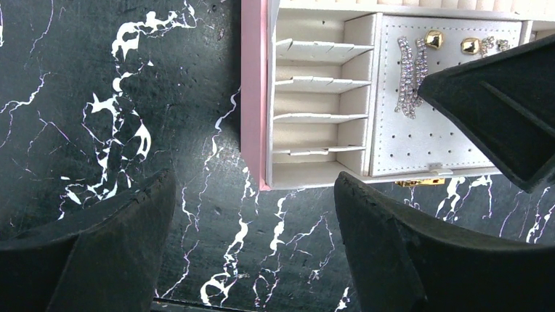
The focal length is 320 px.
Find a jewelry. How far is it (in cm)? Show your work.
Position in the image: (404, 99)
Edges: (402, 36), (404, 114)
Span in pixels = √((404 − 402)² + (114 − 36)²) = 78 px
True span ≈ 4.6 cm
Distance = focal length × true span / span in pixels = 320 × 4.6 / 78 = 18.9 cm
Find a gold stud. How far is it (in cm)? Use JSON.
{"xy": [434, 38], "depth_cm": 18.6}
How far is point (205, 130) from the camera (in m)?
0.250
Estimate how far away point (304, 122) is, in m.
0.204
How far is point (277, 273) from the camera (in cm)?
29.7
